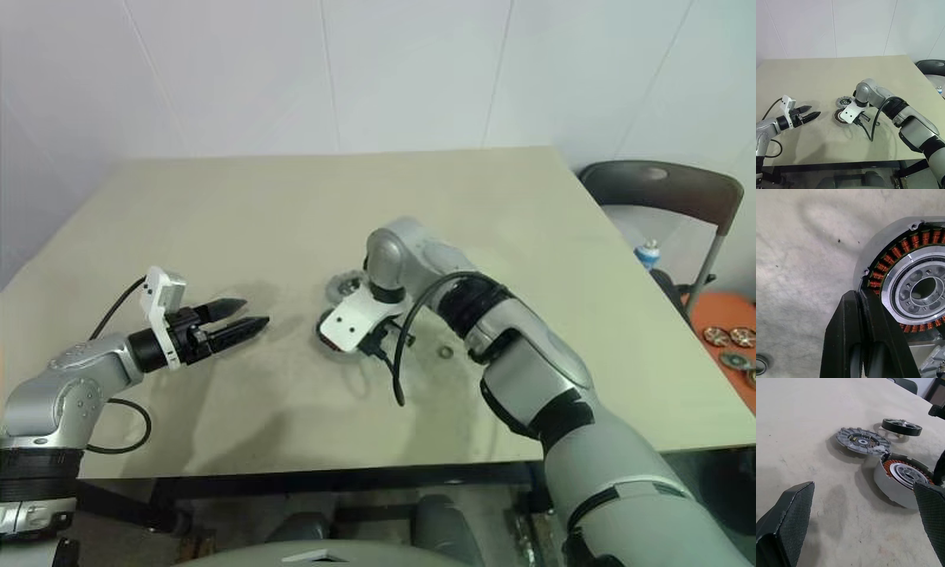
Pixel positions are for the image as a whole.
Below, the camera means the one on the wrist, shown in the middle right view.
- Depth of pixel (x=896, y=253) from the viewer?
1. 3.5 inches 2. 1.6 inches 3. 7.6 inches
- 1
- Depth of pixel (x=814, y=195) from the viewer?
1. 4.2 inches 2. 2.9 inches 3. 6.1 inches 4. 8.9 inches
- 1
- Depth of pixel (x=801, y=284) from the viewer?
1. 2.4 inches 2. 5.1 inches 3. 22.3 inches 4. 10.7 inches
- 2
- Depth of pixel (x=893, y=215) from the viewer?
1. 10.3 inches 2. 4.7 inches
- 2
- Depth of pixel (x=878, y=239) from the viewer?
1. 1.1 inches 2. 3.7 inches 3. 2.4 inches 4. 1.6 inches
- 2
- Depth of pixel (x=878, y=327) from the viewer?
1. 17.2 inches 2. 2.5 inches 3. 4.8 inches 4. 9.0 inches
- 2
